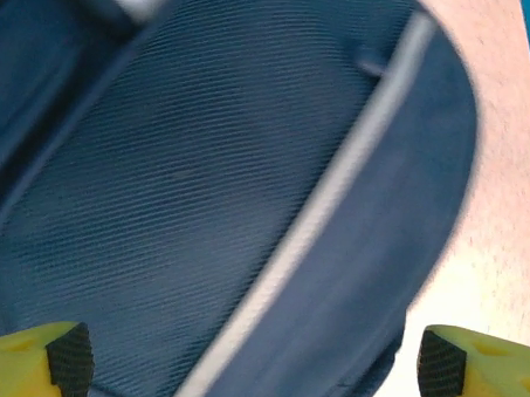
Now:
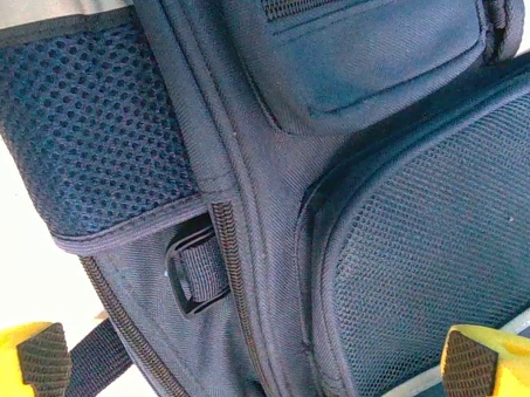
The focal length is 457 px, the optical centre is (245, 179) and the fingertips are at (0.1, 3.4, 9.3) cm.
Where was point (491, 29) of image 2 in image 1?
[84, 21]
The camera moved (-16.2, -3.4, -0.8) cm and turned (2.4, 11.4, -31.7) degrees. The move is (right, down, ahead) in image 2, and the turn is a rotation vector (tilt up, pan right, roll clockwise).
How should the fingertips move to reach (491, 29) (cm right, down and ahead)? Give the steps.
Same point in image 1: (84, 21)
Lens distortion: small
Without the rotation = (84, 21) rotated by (-2.4, -11.4, 31.7) degrees = (94, -58)
Disparity in x = 94 - 491 = -397 px
Pixels from centre = 94 - 245 = -151 px
Depth = (focal length * move right - pixels from centre * move ahead) / disparity = (457 * (-16.2) - (-151) * (-0.8)) / (-397) = (-7403.4 - 120.8) / (-397) = -7524.2 / (-397) = 19.0 cm
Right of the camera ~ 10.4 cm
Down from the camera ~ -6.3 cm
Offset = (right, down, depth) - fingertips = (10.4, -6.3, 19.0) - (0.1, 3.4, 9.3) = (10.3, -9.7, 9.7) cm
Between the fingers? no
